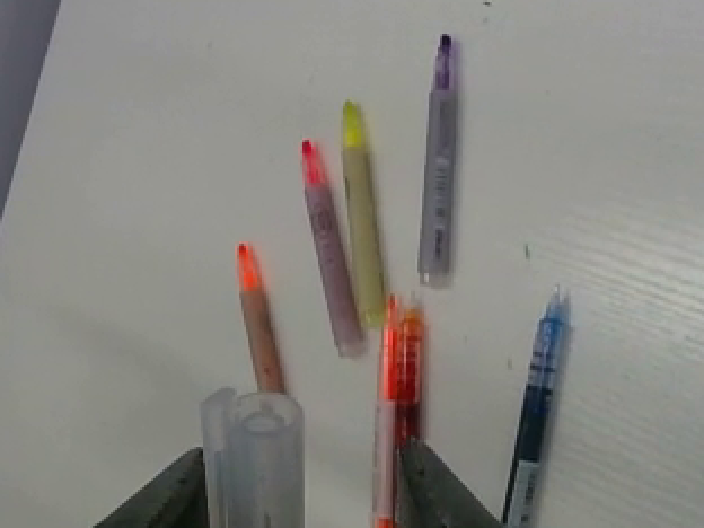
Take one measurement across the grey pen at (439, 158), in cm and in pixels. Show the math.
Physical size ≈ 10.4 cm
Edges: (433, 285), (446, 35)
Apparent size = √((446 - 433)² + (285 - 35)²) = 250 px
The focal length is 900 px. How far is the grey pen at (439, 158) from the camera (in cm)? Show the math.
Distance from the camera = focal length · physical size / apparent size = 900 · 10.4 / 250 = 37.4 cm
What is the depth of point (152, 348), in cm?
47.3
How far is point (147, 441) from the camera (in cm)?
46.8
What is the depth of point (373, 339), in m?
0.381
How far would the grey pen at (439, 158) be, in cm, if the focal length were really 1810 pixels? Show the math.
Distance from the camera = focal length · physical size / apparent size = 1810 · 10.4 / 250 = 75.3 cm
